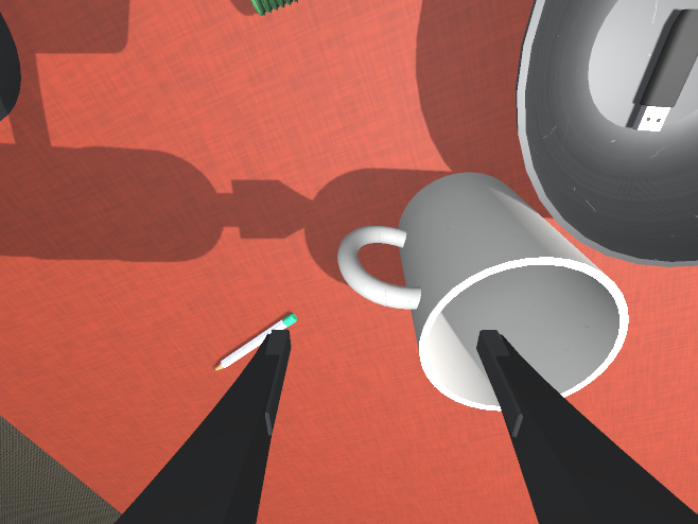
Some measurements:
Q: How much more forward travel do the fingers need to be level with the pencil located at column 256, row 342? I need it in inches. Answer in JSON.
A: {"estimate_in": 4.3}
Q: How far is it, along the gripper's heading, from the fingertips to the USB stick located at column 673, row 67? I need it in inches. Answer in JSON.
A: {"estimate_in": 3.9}
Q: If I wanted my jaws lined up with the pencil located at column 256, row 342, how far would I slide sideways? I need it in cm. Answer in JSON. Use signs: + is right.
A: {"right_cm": -8.4}
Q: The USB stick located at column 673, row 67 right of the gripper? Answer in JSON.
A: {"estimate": true}
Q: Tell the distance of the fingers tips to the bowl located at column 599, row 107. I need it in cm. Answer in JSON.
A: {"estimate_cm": 17.3}
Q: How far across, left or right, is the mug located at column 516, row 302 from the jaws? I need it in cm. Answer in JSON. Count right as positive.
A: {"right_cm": 8.3}
